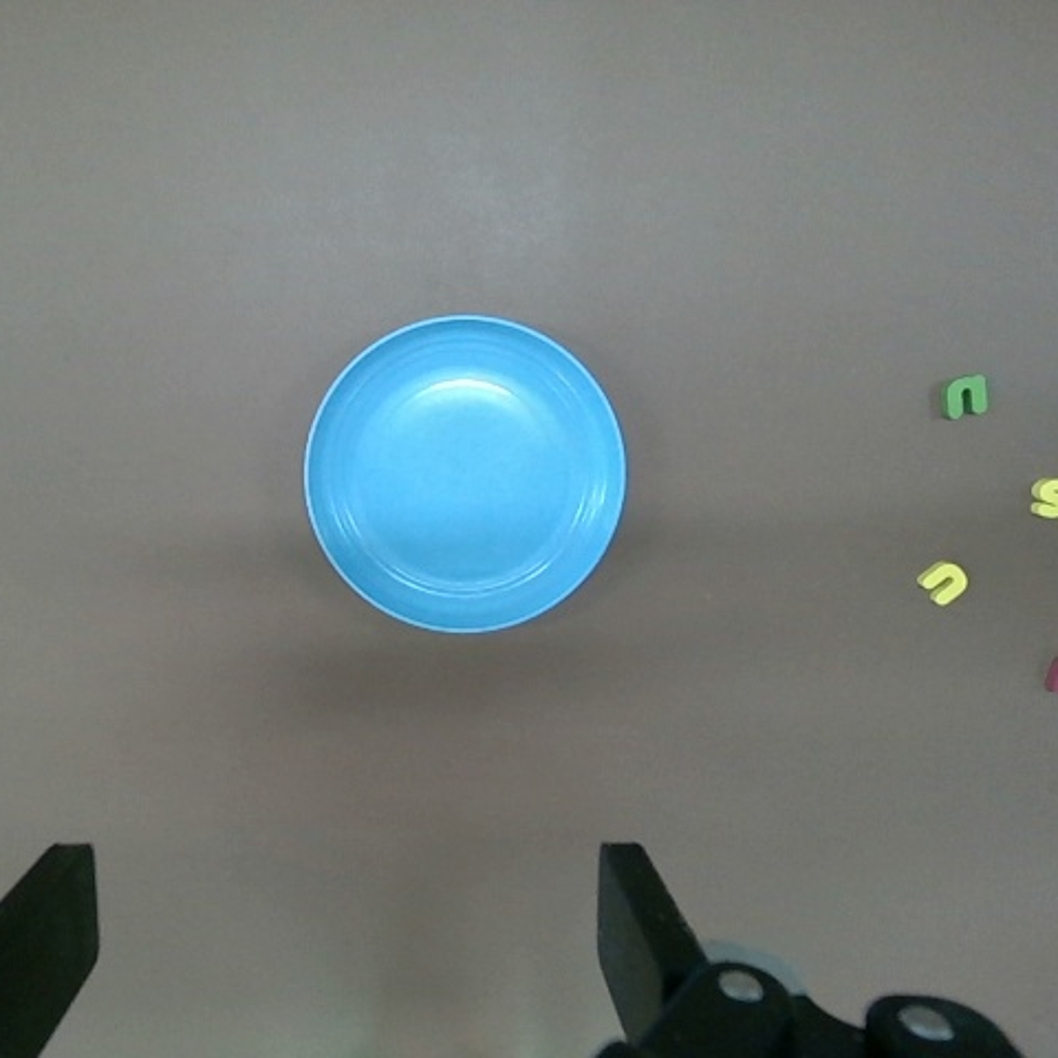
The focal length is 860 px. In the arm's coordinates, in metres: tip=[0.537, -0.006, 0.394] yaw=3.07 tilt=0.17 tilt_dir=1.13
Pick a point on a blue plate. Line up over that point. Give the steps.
Blue plate: at (461, 477)
Spot straight below the gripper: (423, 487)
Gap right in the picture ≈ 0.025 m
Gap up in the picture ≈ 0.007 m
Picture right, in the arm's axes = (cos(yaw), sin(yaw)) = (cos(3.07), sin(3.07)) = (-0.997, 0.072)
Picture up, in the arm's axes = (-sin(yaw), cos(yaw)) = (-0.072, -0.997)
Move = gap right × picture right + gap up × picture up = 0.025 × (-0.997, 0.072) + 0.007 × (-0.072, -0.997) = (-0.025, -0.005) m
Target = tip + move = (0.537, -0.006) + (-0.025, -0.005) = (0.512, -0.011) m
Distance to move = √((-0.025)² + (-0.005)²) = 0.025 m
Lined up before the move (within 0.02 m)? 0.025 ≥ 0.02, so no
